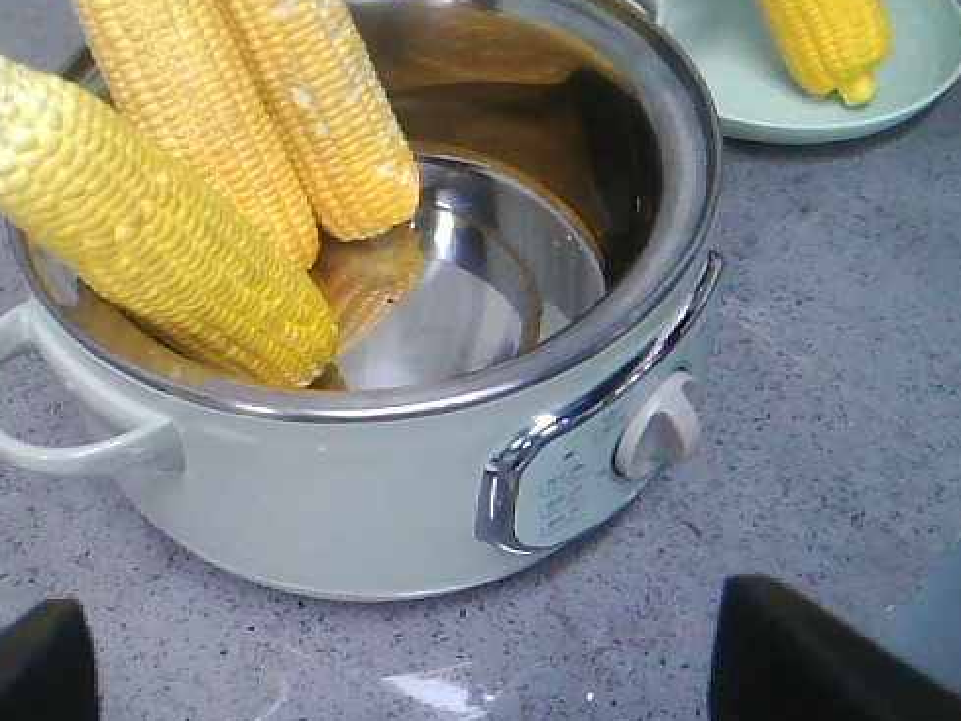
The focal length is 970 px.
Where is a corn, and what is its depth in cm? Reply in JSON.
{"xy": [46, 152], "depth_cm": 25.0}
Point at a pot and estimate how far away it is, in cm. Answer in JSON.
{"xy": [517, 397], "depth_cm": 27.0}
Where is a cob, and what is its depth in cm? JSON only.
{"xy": [160, 36], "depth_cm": 33.0}
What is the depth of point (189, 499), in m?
0.32
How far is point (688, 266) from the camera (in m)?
0.29
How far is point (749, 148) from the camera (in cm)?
51.5
